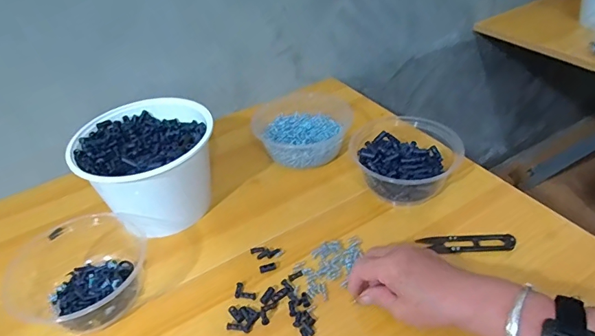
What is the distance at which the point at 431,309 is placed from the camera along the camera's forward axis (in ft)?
1.182

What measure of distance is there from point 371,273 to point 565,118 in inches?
34.95

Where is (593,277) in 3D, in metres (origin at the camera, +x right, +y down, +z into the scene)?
(0.289, 0.107, 0.420)

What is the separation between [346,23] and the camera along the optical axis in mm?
732

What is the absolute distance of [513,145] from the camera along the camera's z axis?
1131mm

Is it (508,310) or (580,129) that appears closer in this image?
(508,310)

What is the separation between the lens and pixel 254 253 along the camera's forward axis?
0.485 meters

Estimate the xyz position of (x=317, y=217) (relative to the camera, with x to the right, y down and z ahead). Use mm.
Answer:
(24, 60, 528)

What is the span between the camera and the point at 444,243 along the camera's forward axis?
471 millimetres

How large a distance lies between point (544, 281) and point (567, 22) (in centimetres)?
59.0

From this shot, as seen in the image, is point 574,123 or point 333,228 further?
point 574,123

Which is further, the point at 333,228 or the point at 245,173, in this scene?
the point at 245,173

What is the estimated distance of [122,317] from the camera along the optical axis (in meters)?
0.441

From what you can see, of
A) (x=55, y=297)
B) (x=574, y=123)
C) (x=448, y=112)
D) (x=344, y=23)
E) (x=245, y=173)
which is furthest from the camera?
(x=574, y=123)

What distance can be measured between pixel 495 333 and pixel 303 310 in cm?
17.2

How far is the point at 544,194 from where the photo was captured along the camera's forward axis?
3.647ft

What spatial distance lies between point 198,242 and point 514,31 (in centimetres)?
67.3

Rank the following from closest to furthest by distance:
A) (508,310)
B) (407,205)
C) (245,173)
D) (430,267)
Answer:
(508,310) < (430,267) < (407,205) < (245,173)

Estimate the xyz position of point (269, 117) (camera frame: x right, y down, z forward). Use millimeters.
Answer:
(-41, -75, 641)

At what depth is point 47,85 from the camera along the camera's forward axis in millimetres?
605

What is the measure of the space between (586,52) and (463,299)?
58.8cm

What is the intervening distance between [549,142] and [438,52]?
1.480 ft

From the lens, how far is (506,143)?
1.126 meters
